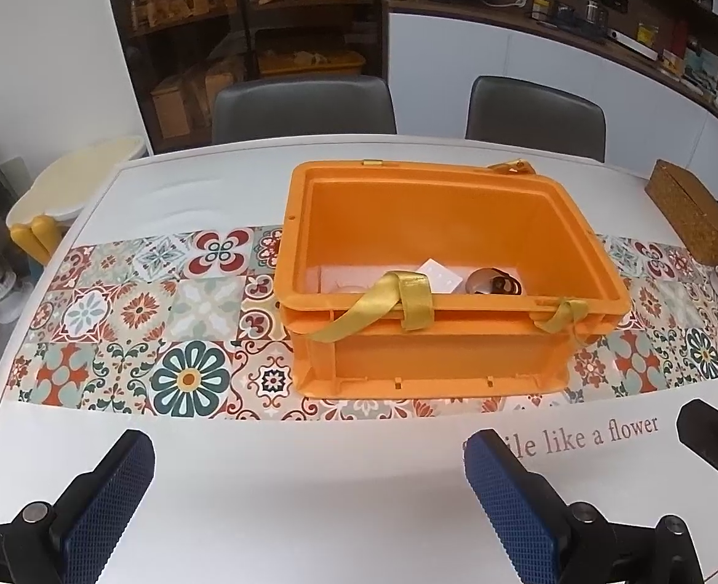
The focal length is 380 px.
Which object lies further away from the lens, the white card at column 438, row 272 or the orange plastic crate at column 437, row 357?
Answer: the white card
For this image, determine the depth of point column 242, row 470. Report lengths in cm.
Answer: about 30.4 cm
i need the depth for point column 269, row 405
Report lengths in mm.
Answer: about 351 mm
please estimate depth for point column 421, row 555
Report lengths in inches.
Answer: about 10.3 in
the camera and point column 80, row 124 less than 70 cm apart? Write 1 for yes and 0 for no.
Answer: 0
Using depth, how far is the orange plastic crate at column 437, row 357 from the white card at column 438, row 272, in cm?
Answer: about 13.5 cm
